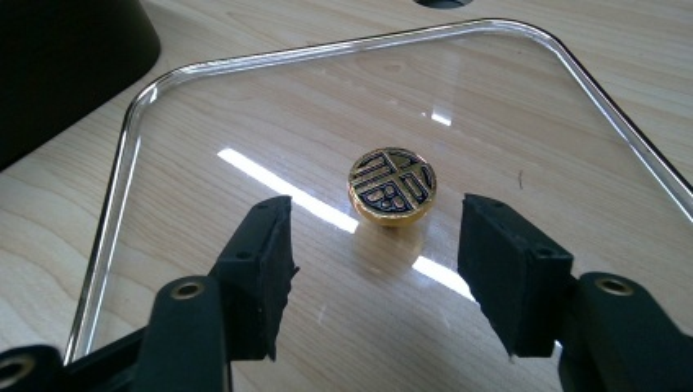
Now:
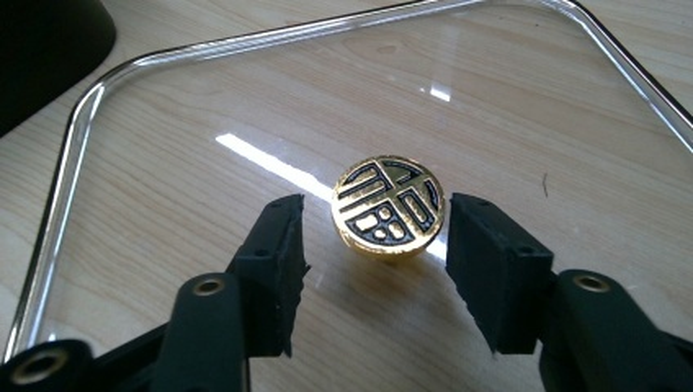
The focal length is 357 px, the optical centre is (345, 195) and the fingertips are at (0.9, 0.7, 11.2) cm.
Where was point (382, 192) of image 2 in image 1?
[387, 174]
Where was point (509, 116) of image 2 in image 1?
[493, 125]
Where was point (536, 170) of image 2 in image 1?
[514, 168]
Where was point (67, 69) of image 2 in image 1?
[122, 75]
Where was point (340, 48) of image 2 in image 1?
[353, 65]
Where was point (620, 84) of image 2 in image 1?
[585, 102]
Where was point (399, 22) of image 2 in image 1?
[404, 46]
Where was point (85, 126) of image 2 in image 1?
[138, 124]
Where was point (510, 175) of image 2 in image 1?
[492, 171]
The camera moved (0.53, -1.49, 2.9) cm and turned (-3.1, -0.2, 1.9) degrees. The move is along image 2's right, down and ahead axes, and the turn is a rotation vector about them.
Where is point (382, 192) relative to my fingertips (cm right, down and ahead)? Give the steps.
Same point in image 1: (387, 174)
Lens distortion: small
Without the rotation = (387, 174) rotated by (3.1, 0.2, -1.9) degrees = (387, 153)
Disparity in y = 153 - 192 = -39 px
Pixels from centre = 153 - 195 = -42 px
Depth = (focal length * move down - pixels from centre * move ahead) / disparity = (357 * (-1.49) - (-42) * 2.9) / (-39) = (-531.93 - (-121.8)) / (-39) = -410.13 / (-39) = 10.5 cm
Right of the camera = (x - centre x) * depth / focal length = (382 - 345) * 10.5 / 357 = 1.1 cm
Down from the camera = (y - centre y) * depth / focal length = (192 - 195) * 10.5 / 357 = -0.1 cm
From the fingertips = (right, down, depth) - fingertips = (1.1, -0.1, 10.5) - (0.9, 0.7, 11.2) = (0.2, -0.8, -0.7) cm
Between the fingers? yes
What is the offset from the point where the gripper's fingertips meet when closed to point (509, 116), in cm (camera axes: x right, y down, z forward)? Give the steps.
Same point in image 1: (493, 125)
Lens distortion: small
Without the rotation = (493, 125) rotated by (3.1, 0.2, -1.9) degrees = (494, 100)
Disparity in y = 100 - 116 = -16 px
Pixels from centre = 100 - 195 = -95 px
Depth = (focal length * move down - pixels from centre * move ahead) / disparity = (357 * (-1.49) - (-95) * 2.9) / (-16) = (-531.93 - (-275.5)) / (-16) = -256.43 / (-16) = 16.0 cm
Right of the camera = (x - centre x) * depth / focal length = (509 - 345) * 16.0 / 357 = 7.4 cm
Down from the camera = (y - centre y) * depth / focal length = (116 - 195) * 16.0 / 357 = -3.5 cm
From the fingertips = (right, down, depth) - fingertips = (7.4, -3.5, 16.0) - (0.9, 0.7, 11.2) = (6.5, -4.2, 4.8) cm
Between the fingers? no
